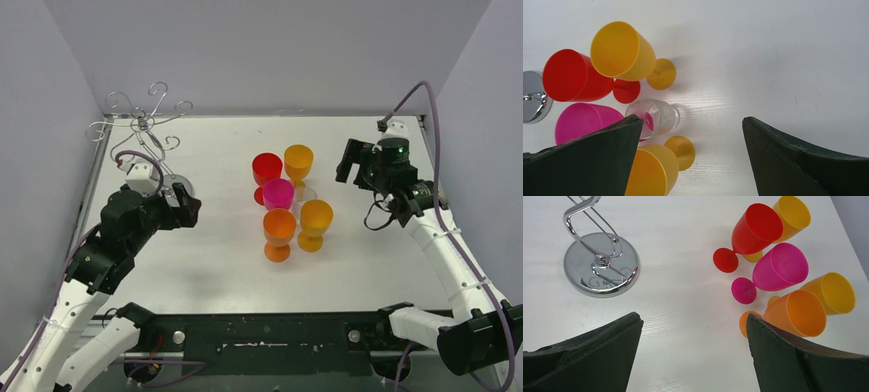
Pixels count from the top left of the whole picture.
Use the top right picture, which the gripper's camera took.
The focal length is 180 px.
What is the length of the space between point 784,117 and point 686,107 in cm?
20.2

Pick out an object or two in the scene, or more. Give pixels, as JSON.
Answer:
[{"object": "clear glass", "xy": [653, 116]}]

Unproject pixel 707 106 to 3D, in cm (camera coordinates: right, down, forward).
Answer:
(2.7, 2.0, 38.4)

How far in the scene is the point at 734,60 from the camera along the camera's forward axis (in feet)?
1.251

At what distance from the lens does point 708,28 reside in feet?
1.315

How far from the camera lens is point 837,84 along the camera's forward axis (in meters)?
0.334

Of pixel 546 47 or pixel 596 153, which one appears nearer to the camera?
pixel 596 153

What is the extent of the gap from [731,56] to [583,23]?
1.365ft

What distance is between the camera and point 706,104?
1.263ft

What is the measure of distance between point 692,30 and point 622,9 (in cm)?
20.6

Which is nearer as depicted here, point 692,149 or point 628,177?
point 628,177

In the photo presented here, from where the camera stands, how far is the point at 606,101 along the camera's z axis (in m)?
0.441

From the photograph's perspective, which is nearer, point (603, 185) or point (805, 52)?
point (603, 185)

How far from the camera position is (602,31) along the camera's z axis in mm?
265

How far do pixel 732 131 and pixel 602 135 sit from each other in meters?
0.307

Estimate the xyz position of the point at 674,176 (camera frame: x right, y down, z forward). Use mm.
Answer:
(-28, 108, 239)

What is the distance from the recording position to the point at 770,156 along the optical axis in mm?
96

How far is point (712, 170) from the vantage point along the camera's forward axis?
14.50 inches
